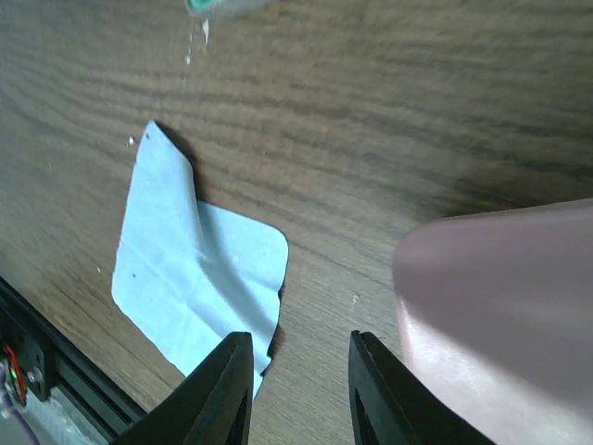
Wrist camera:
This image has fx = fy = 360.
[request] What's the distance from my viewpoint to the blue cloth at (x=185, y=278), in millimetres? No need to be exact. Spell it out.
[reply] Two hundred fourteen millimetres
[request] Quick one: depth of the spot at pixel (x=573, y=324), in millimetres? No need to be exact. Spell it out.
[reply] Eighty-seven millimetres
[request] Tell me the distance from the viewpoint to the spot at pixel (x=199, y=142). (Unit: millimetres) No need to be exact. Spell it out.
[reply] One hundred eighty-nine millimetres
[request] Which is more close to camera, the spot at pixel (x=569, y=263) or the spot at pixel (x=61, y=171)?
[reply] The spot at pixel (x=569, y=263)
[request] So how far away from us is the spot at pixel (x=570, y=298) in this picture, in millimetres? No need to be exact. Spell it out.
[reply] Eighty-six millimetres
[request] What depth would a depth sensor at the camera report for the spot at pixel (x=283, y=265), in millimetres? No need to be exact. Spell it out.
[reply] One hundred seventy-two millimetres
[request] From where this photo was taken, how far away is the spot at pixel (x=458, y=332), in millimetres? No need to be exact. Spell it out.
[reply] One hundred two millimetres
